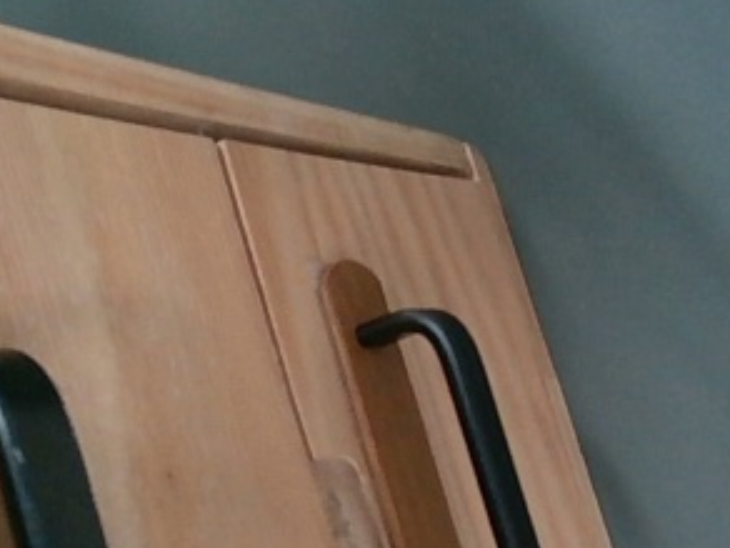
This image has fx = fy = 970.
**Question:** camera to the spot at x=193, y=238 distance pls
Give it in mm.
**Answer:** 244 millimeters

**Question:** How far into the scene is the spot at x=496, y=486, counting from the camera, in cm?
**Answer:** 26.5 centimeters

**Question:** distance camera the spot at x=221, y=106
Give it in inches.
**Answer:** 11.0 inches

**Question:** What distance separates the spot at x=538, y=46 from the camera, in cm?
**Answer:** 39.9 centimeters

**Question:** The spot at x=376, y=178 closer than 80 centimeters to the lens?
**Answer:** yes

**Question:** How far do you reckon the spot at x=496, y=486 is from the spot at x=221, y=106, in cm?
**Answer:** 13.2 centimeters

